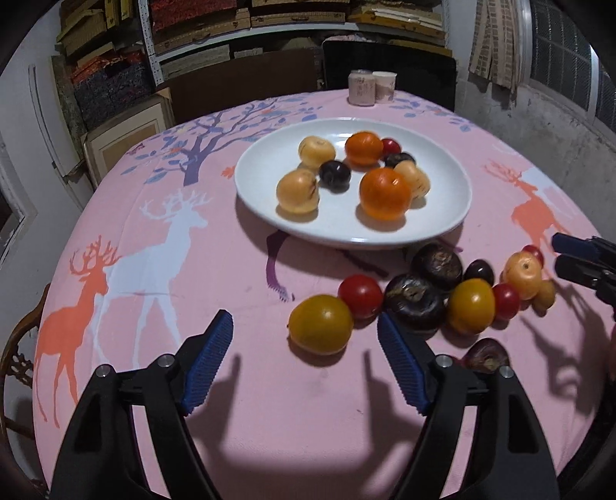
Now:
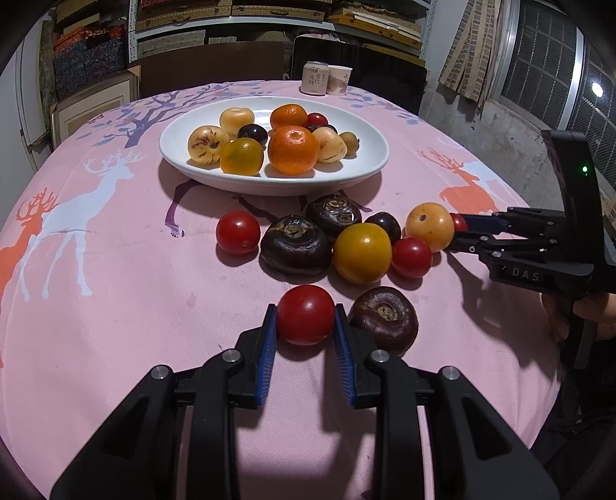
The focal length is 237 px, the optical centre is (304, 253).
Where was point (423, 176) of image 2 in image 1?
[494, 198]
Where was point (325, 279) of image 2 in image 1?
[439, 332]
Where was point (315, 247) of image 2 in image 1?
[436, 310]
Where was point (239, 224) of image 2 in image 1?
[363, 291]
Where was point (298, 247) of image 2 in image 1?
[422, 312]
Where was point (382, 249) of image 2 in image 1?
[488, 304]
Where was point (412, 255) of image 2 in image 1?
[507, 302]
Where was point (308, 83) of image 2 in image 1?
[356, 94]
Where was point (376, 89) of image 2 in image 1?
[411, 85]
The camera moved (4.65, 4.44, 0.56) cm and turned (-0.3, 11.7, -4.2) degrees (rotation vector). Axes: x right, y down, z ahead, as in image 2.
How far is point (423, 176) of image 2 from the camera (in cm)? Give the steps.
In image 1: (494, 198)
Lens distortion: too large to triangulate
Depth ~ 27.5 cm
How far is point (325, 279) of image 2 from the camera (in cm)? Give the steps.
In image 1: (439, 332)
Lens distortion: too large to triangulate
Depth ~ 15.2 cm
